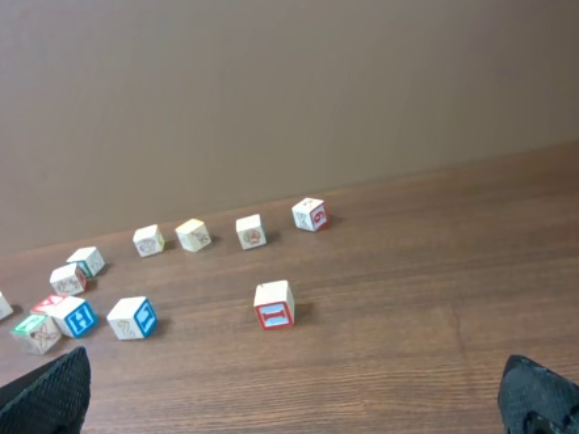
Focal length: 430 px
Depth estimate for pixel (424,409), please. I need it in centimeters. 27.6 cm.
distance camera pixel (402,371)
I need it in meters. 0.307 m.
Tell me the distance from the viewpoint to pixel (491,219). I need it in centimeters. 44.9 cm.
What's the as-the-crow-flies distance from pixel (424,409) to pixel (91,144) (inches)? 22.2 in.
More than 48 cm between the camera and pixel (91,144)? Yes.
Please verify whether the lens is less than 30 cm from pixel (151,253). No.
